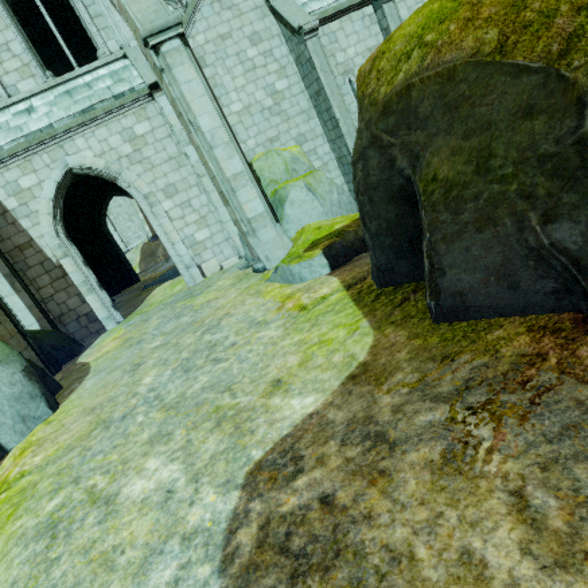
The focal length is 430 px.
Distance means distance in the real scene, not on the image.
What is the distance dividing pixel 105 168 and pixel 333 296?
9869 millimetres

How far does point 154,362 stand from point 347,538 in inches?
249

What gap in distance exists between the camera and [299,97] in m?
16.1

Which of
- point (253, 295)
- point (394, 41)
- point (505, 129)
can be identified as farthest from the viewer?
point (253, 295)

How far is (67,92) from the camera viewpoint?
43.2 ft

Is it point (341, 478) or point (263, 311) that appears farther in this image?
point (263, 311)

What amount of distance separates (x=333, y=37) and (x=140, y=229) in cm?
3792

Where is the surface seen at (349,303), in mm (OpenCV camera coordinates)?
(810, 145, 6262)

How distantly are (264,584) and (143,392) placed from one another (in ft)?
16.0

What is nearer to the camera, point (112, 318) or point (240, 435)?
point (240, 435)

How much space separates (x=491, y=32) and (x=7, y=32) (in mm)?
14246

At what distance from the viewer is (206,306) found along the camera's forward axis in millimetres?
10543

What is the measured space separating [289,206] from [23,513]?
8.56 metres

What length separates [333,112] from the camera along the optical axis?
1504 cm

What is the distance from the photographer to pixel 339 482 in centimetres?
310

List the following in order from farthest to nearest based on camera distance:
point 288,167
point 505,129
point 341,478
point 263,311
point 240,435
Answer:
1. point 288,167
2. point 263,311
3. point 240,435
4. point 505,129
5. point 341,478

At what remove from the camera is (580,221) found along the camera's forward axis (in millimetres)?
3252

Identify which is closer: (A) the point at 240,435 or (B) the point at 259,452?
(B) the point at 259,452

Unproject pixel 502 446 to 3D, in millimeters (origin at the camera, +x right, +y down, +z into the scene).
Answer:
(1346, 983, 2711)

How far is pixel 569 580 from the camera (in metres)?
1.87

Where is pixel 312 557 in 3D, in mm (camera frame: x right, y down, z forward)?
(119, 1643, 2621)

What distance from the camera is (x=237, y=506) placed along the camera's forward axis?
133 inches

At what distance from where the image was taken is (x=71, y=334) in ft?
45.5
